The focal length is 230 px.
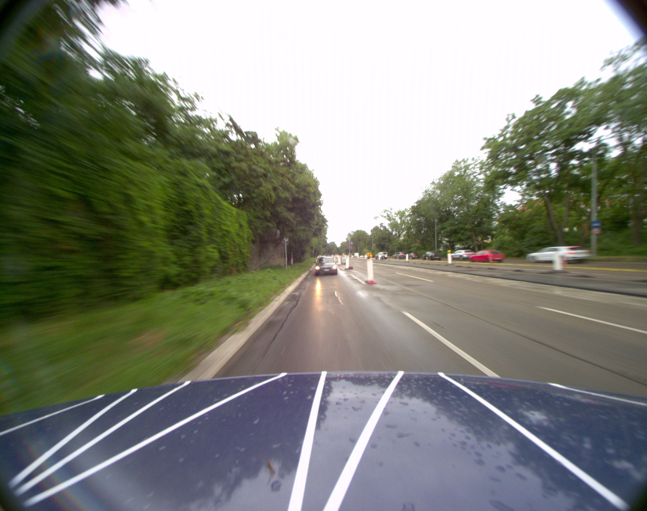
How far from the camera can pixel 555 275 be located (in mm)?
12234

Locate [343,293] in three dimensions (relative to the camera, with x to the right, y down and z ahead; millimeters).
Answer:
(782, 1478, 9619)

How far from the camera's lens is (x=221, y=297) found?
682 cm

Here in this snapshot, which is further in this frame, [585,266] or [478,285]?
[585,266]

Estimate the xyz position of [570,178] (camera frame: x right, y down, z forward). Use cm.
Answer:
(2385, -774, 2203)

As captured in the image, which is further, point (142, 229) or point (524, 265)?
point (524, 265)

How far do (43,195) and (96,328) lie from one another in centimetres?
291

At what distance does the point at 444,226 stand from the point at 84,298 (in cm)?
5085

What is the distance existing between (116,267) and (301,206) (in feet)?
77.7

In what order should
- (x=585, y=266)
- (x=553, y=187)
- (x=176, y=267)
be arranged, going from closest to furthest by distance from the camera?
1. (x=176, y=267)
2. (x=585, y=266)
3. (x=553, y=187)

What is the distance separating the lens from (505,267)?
17716mm

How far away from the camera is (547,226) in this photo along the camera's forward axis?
26.4 meters

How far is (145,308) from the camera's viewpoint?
527cm

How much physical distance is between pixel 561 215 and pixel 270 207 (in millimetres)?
33071

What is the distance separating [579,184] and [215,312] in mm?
34093

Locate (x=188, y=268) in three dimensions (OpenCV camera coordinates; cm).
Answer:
(-536, 40, 896)

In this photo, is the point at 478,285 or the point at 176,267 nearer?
the point at 176,267

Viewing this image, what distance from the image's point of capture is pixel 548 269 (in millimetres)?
15352

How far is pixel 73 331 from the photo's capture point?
3831 mm

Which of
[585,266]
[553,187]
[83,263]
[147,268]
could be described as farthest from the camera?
[553,187]

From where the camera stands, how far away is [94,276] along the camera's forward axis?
210 inches

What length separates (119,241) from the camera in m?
5.44

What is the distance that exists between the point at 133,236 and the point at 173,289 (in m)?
3.54
